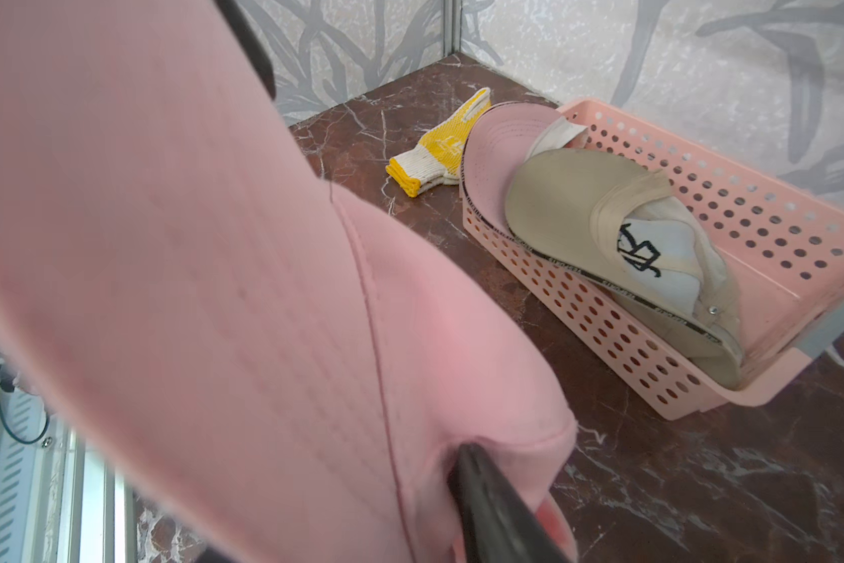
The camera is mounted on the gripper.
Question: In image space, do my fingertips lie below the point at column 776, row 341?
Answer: yes

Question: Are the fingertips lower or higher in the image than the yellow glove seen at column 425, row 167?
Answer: lower

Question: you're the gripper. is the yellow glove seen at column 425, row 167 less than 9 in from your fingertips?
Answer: no

